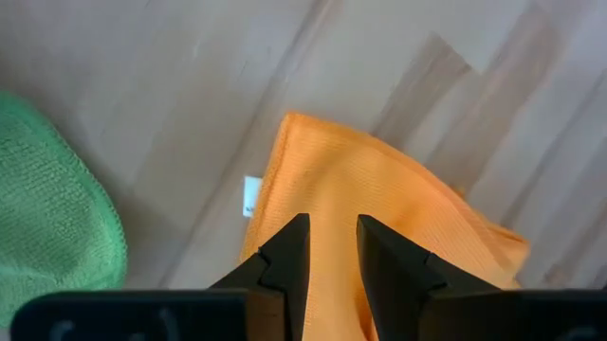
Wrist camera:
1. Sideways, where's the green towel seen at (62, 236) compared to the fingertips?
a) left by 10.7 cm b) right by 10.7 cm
a) left by 10.7 cm
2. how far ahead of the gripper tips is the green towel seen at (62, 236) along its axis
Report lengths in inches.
0.3 in
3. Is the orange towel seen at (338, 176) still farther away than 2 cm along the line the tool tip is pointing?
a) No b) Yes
b) Yes
